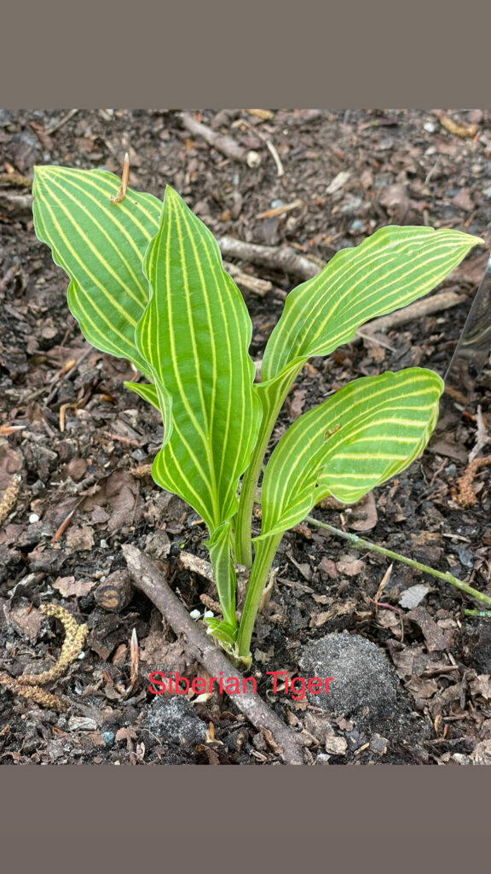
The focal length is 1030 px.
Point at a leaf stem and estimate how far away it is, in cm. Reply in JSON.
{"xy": [251, 497], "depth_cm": 38.7}
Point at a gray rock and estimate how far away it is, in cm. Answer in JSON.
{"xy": [351, 677], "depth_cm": 39.9}
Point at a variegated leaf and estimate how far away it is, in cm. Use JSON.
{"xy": [199, 365], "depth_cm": 35.2}
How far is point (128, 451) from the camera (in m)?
0.484
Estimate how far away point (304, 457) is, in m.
0.365
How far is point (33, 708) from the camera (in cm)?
39.4
